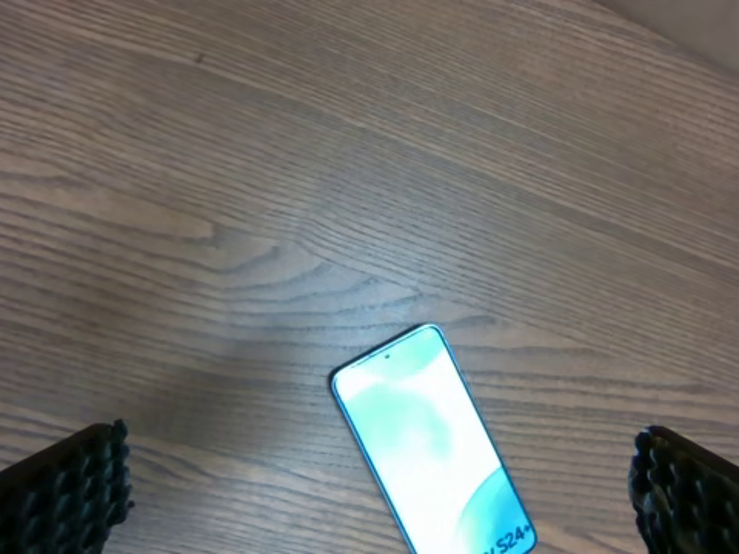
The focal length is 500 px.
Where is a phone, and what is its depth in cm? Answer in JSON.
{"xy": [402, 394], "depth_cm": 29.8}
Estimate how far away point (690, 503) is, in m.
0.08
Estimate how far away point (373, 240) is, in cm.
31.2
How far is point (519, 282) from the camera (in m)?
0.34
